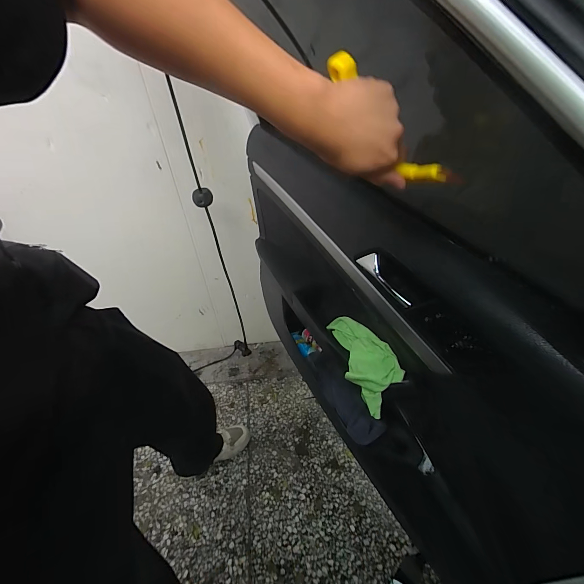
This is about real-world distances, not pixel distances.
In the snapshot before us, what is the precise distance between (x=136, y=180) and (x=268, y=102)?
2.856 feet

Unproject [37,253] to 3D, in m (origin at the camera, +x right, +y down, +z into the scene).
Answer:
(-0.401, -0.061, 0.481)

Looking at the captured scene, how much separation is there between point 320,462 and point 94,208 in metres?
1.152

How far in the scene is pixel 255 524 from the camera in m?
0.959

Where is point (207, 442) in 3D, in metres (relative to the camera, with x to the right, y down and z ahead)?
(-0.289, 0.516, 1.051)

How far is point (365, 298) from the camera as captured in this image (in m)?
0.500

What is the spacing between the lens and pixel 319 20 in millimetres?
394

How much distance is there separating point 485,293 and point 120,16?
0.423m

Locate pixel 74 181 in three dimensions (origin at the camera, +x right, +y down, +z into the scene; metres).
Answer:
(-0.668, -0.339, 0.942)

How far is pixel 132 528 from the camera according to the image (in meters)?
0.539

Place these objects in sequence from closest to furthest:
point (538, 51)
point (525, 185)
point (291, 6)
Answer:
point (538, 51) → point (525, 185) → point (291, 6)

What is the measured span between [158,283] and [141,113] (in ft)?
2.038

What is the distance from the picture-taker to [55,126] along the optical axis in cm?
83.6

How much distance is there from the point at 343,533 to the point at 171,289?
3.437ft

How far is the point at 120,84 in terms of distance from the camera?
78.3 centimetres

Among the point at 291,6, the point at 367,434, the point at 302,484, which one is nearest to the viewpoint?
the point at 291,6

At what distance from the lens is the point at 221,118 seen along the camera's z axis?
866 millimetres

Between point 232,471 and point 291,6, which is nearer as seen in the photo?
point 291,6

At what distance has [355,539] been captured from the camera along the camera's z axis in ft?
2.970

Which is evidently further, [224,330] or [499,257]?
[224,330]

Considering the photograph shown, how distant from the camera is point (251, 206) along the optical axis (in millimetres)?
1057

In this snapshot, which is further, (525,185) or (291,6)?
(291,6)

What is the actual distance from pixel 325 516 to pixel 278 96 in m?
1.114
